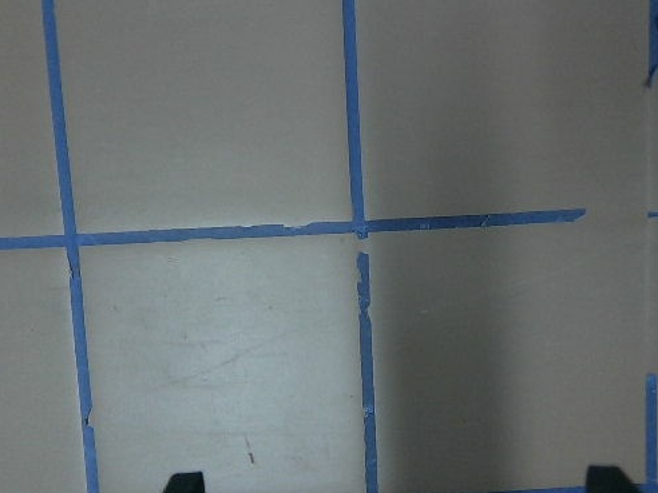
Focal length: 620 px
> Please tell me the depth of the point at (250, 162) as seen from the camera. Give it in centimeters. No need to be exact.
51 cm
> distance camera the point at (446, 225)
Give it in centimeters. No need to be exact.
51 cm
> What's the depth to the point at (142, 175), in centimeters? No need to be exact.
51 cm
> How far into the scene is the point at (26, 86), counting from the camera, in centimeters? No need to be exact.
51 cm
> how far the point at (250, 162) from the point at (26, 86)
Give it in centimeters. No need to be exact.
19 cm
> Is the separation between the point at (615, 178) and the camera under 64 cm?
Yes
